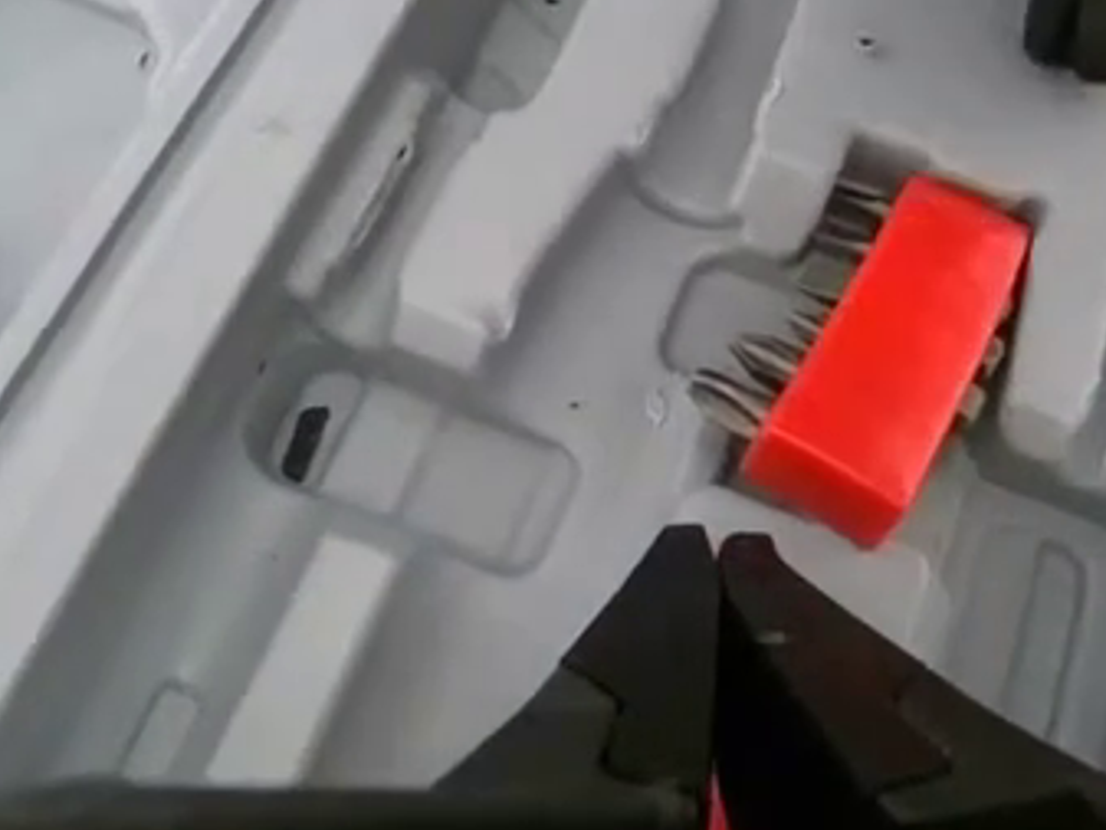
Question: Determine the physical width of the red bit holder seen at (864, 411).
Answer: 17 mm

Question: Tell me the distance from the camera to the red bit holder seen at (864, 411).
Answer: 113 mm

